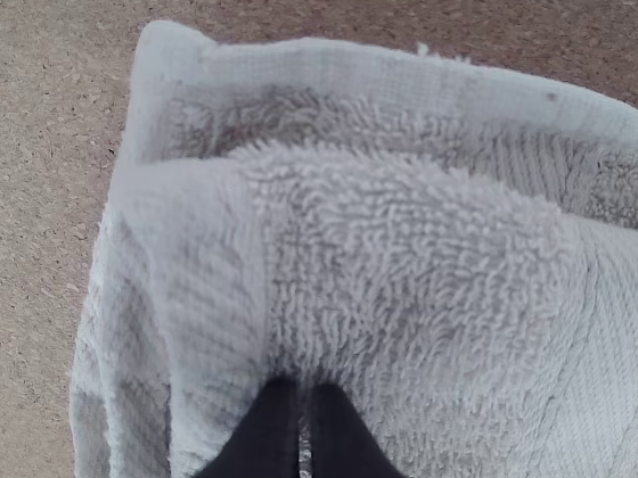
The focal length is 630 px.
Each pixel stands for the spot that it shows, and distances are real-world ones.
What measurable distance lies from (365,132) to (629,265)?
56 mm

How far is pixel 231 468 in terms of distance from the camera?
0.062m

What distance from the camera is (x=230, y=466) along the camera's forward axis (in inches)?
2.45

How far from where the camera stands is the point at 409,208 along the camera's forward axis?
98mm

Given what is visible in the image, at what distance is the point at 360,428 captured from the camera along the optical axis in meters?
0.074

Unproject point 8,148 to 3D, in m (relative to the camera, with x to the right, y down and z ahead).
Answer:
(-0.069, -0.020, 0.122)

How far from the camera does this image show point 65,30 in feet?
0.382

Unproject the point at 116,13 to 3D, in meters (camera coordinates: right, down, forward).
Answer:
(-0.041, -0.047, 0.115)

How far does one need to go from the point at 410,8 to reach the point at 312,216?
51mm

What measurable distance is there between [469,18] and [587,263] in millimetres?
53

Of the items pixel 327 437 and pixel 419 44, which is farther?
pixel 419 44

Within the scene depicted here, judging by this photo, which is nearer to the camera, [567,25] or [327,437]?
[327,437]

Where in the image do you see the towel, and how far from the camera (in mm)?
(398, 252), 98 mm

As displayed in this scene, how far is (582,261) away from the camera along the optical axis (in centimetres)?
10.3

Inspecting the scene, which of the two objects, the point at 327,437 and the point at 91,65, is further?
the point at 91,65

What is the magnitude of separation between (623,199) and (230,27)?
0.279 ft

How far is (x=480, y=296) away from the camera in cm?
10.2

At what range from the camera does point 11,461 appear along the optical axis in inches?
5.50
